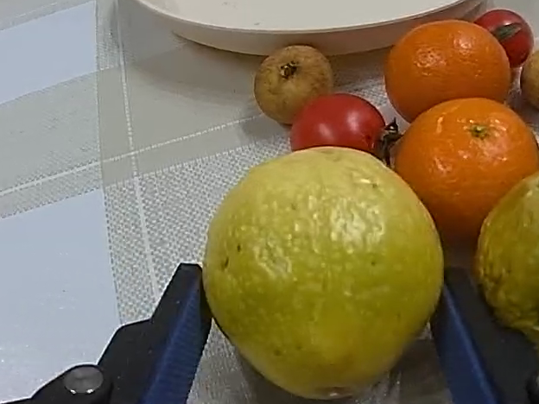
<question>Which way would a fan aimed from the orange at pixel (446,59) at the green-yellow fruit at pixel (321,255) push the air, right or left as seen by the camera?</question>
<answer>Left.</answer>
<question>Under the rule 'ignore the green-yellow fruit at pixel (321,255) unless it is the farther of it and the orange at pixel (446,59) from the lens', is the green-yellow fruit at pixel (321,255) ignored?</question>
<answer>Yes.</answer>
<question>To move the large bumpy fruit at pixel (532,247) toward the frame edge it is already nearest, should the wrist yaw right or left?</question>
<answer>Left.</answer>
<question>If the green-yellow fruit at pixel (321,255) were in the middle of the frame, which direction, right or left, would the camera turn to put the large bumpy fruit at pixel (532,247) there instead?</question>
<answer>Right.</answer>
